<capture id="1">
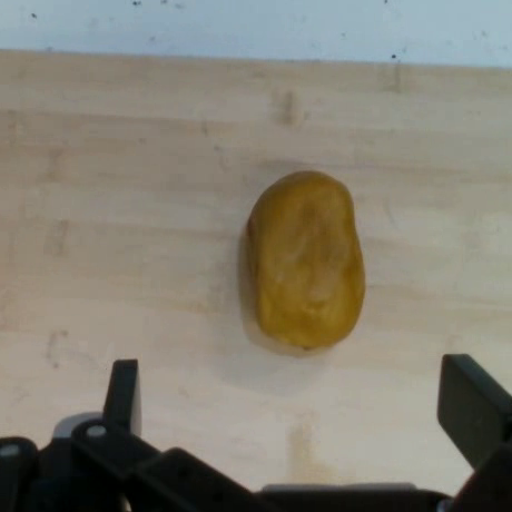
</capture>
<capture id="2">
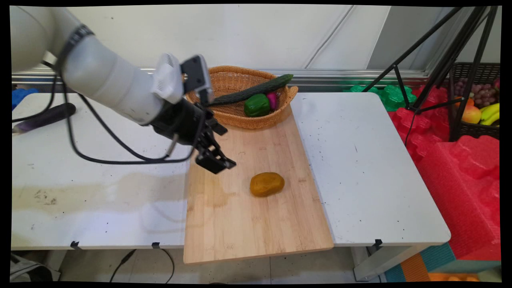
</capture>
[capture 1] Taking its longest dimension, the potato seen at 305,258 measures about 3.7 in.
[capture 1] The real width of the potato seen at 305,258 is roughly 2.3 in.
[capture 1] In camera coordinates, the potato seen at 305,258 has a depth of 13.3 in.
